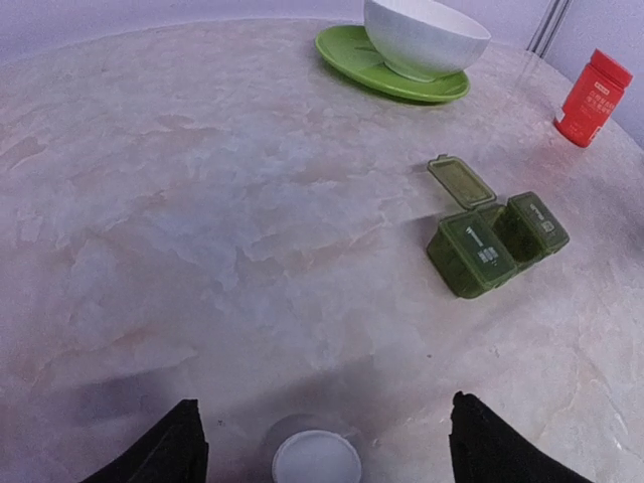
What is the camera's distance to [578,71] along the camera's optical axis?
54.2 centimetres

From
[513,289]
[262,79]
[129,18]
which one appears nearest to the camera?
[513,289]

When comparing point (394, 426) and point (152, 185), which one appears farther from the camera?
point (152, 185)

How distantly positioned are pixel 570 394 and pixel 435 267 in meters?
0.10

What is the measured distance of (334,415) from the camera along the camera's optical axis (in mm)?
124

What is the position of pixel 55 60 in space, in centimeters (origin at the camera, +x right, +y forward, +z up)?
(-26.4, 24.9, 17.9)

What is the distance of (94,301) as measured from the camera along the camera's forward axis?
0.429 feet

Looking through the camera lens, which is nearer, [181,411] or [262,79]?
[181,411]

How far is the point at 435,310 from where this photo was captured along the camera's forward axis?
0.16 m

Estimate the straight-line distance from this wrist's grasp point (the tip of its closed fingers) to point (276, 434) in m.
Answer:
0.03

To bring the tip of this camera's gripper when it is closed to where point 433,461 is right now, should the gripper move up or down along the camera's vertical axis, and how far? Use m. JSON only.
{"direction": "down", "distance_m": 0.035}

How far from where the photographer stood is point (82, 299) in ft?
0.43

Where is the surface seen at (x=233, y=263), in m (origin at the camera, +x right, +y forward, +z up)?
(-0.040, 0.156, -0.009)

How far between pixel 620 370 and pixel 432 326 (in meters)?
0.14

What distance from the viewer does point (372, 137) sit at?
23.4 cm

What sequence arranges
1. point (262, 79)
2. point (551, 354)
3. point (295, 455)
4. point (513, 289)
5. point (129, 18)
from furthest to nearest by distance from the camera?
point (129, 18), point (262, 79), point (513, 289), point (551, 354), point (295, 455)

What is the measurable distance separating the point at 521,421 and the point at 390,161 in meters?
0.17

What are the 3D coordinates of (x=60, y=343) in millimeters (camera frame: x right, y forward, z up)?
(-109, 116, -42)

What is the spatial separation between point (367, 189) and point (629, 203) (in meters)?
0.31

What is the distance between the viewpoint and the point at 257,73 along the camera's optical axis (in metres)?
0.27

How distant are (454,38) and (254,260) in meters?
0.23

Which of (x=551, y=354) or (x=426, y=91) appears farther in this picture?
(x=426, y=91)

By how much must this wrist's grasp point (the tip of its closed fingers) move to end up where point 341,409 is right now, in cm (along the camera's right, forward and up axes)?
(0.6, 3.2, -1.3)

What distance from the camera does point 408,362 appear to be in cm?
14.2

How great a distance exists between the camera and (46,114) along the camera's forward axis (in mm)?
199

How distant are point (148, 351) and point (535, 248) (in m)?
0.20

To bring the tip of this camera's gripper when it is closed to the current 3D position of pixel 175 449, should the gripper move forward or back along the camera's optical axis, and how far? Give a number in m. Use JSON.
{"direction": "back", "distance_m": 0.020}
